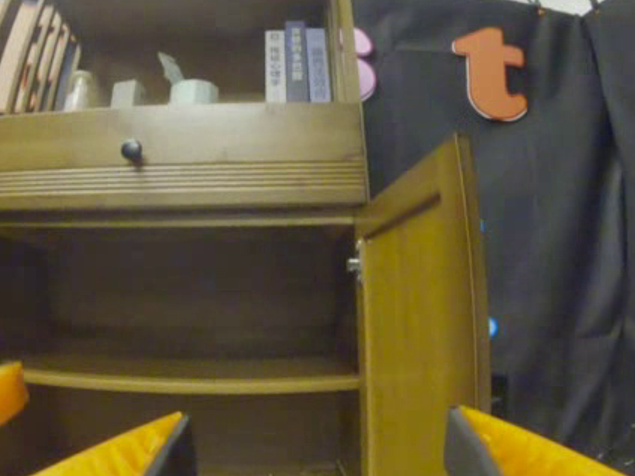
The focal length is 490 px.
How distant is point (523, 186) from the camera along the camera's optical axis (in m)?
1.018

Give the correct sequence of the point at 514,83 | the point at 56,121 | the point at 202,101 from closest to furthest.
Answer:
1. the point at 56,121
2. the point at 202,101
3. the point at 514,83

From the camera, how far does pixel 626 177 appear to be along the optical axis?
3.312 ft

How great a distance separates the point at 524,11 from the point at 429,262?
1.219 meters

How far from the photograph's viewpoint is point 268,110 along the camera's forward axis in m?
0.582

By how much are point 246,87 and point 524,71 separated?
72.6cm

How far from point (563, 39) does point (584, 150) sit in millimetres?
414

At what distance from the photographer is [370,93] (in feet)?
3.502

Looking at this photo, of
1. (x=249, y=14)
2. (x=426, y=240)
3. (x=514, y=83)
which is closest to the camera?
(x=426, y=240)

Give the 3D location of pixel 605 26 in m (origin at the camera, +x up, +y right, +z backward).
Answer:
(0.679, 0.834, -1.072)

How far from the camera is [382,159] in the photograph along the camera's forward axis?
1035mm

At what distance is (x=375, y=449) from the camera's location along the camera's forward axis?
507mm

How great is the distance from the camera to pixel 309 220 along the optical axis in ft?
1.850

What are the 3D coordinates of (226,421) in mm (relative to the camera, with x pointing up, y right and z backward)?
(-407, -175, -862)

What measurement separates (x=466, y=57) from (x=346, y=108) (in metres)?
0.688

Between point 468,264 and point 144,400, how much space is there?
784mm

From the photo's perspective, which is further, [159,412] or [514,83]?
[514,83]

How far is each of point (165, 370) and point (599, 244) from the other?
967mm

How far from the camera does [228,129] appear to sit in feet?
1.865

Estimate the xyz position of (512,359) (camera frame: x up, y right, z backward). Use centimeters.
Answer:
(-29.8, 41.6, -93.5)

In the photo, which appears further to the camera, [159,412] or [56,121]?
[159,412]

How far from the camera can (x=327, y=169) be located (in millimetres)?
568

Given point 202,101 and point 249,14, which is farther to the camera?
point 249,14
